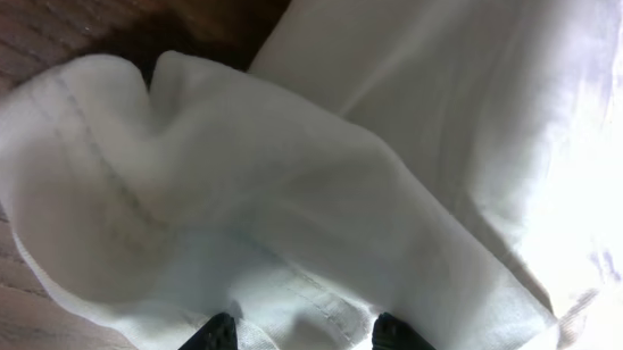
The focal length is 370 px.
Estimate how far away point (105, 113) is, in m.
0.070
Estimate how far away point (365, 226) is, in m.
0.092
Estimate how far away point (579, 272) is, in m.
0.123
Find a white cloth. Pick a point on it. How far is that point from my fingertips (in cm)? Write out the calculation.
Where the fingertips would meet: pixel (303, 332), depth ≈ 9.5 cm
White cloth: pixel (204, 200), depth ≈ 8.1 cm
Forward = object depth - fingertip depth = 8.1 - 9.5 = -1.4 cm
Right of the fingertips ≈ -2.2 cm
Down from the fingertips ≈ -3.4 cm
Distance = √(forward² + right² + down²) = √((-1.4)² + (-2.2)² + (-3.4)²) = 4.3 cm
